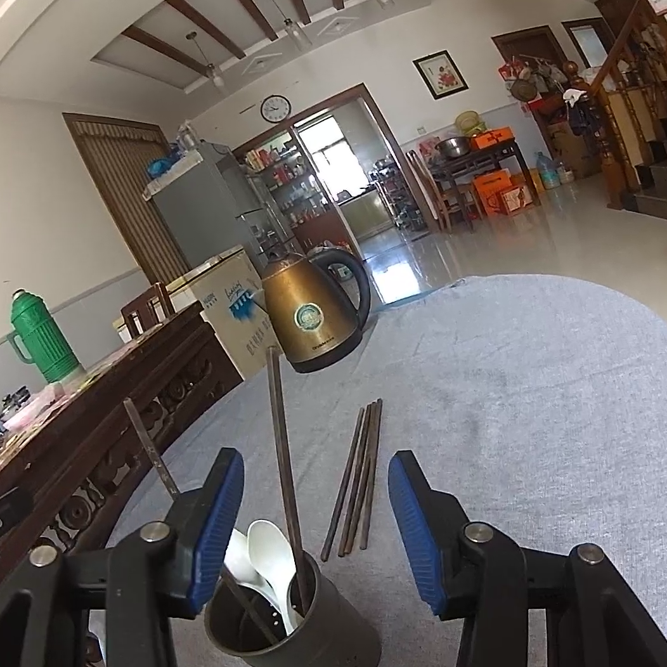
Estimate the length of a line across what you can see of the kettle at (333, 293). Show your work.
True size ~ 21.0 cm
Opposite edges: (274, 329), (366, 274)
Size in the image = sqrt((366 - 274)**2 + (329 - 274)**2) = 107 px
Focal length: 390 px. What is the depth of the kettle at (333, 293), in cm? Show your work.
Depth = focal length * true size / size in the image = 390 * 21.0 / 107 = 76.5 cm
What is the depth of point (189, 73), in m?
3.028
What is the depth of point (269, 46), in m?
3.143
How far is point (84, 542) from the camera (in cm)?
51.3
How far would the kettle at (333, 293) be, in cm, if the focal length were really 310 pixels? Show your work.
Depth = focal length * true size / size in the image = 310 * 21.0 / 107 = 60.8 cm
